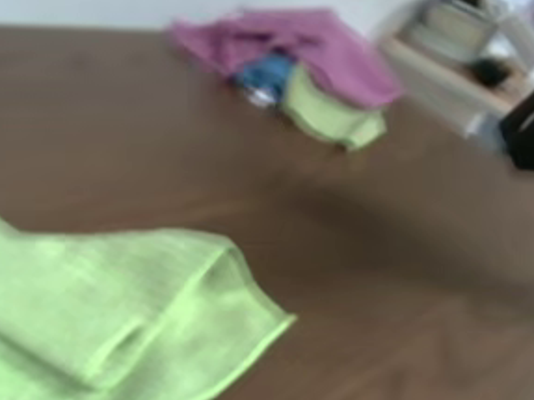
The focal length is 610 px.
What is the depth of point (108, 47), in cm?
68.6
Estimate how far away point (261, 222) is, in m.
0.508
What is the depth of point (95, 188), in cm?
44.9
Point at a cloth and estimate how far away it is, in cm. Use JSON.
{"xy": [306, 34], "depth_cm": 76.7}
